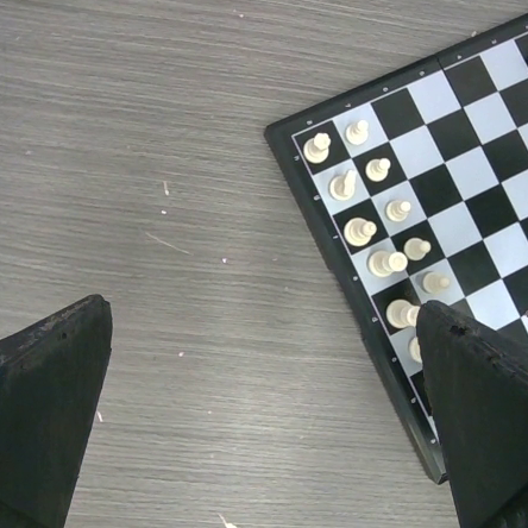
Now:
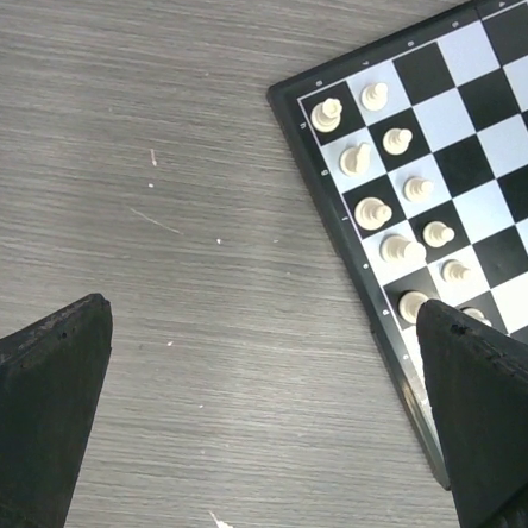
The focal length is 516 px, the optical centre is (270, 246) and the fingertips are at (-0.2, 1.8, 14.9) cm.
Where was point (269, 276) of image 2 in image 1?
[269, 290]
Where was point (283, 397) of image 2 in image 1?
[285, 402]
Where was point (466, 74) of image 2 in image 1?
[433, 113]
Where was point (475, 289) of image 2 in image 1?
[451, 297]
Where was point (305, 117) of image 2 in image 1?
[298, 150]
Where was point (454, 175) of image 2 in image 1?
[428, 198]
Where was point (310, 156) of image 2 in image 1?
[304, 183]
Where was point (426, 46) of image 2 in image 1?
[398, 92]
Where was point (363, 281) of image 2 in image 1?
[353, 292]
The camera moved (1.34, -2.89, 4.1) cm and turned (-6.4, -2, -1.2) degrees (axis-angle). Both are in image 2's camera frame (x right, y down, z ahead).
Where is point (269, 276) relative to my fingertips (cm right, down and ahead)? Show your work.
Same point in image 1: (269, 290)
Lens distortion: small
With the camera's turn undone = (269, 290) rotated by (6.4, 2, 1.2) degrees = (287, 232)
Disparity in y = 232 - 276 = -44 px
Pixels from centre = 232 - 246 = -14 px
Depth = (focal length * move down - pixels from centre * move ahead) / disparity = (516 * (-2.89) - (-14) * 4.1) / (-44) = (-1491.24 - (-57.4)) / (-44) = -1433.84 / (-44) = 32.6 cm
Right of the camera = (x - centre x) * depth / focal length = (269 - 270) * 32.6 / 516 = -0.1 cm
Down from the camera = (y - centre y) * depth / focal length = (276 - 246) * 32.6 / 516 = 1.9 cm
From the fingertips = (right, down, depth) - fingertips = (-0.1, 1.9, 32.6) - (-0.2, 1.8, 14.9) = (0.1, 0.1, 17.7) cm
Between the fingers? no
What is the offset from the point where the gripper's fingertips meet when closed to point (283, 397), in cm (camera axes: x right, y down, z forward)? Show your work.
Same point in image 1: (285, 402)
Lens distortion: small
With the camera's turn undone = (285, 402) rotated by (6.4, 2, 1.2) degrees = (300, 342)
Disparity in y = 342 - 397 = -55 px
Pixels from centre = 342 - 246 = 96 px
Depth = (focal length * move down - pixels from centre * move ahead) / disparity = (516 * (-2.89) - 96 * 4.1) / (-55) = (-1491.24 - 393.6) / (-55) = -1884.84 / (-55) = 34.3 cm
Right of the camera = (x - centre x) * depth / focal length = (283 - 270) * 34.3 / 516 = 0.9 cm
Down from the camera = (y - centre y) * depth / focal length = (397 - 246) * 34.3 / 516 = 10.0 cm
From the fingertips = (right, down, depth) - fingertips = (0.9, 10.0, 34.3) - (-0.2, 1.8, 14.9) = (1.1, 8.2, 19.4) cm
Between the fingers? no
